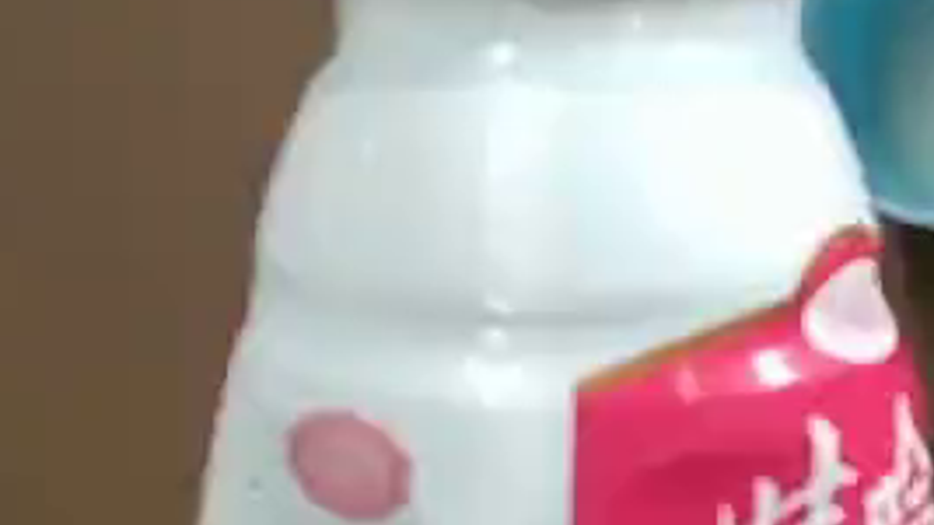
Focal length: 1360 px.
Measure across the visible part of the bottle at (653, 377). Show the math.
Physical size ≈ 4.8 cm
Edges: (229, 377), (914, 377)
Size in the image = 914 - 229 = 685 px
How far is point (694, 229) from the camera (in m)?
0.086
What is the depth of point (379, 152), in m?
0.090
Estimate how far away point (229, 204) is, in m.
0.306
